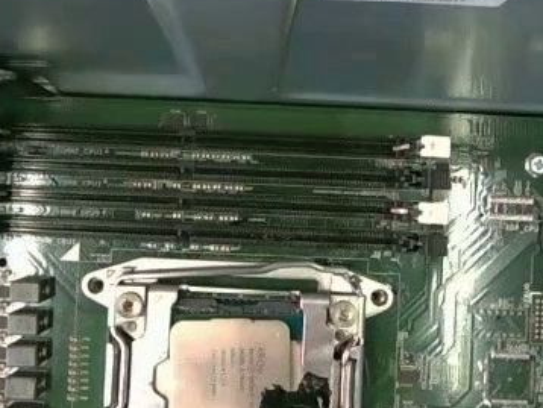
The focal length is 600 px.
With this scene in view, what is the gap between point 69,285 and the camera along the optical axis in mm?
201

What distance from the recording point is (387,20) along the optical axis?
112 millimetres

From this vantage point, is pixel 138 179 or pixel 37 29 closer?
pixel 37 29

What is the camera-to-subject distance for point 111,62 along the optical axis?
165 mm

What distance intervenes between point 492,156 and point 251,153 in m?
0.082

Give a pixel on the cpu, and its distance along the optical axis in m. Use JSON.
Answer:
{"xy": [217, 376], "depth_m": 0.194}

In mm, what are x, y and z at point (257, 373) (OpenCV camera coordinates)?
(-5, 54, 195)

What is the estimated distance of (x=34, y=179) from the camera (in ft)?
0.650

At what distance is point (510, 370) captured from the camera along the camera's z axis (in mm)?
207

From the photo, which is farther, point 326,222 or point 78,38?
point 326,222

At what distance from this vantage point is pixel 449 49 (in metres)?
0.131

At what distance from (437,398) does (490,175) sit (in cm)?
7.7

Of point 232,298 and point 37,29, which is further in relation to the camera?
point 232,298

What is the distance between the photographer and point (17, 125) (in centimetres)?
19.8

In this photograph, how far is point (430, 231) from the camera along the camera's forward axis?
0.195 m

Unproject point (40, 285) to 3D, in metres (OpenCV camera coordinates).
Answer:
(-0.075, 0.027, 0.194)

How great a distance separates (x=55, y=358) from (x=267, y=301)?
0.074 meters

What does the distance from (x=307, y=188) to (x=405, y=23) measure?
9.3 cm
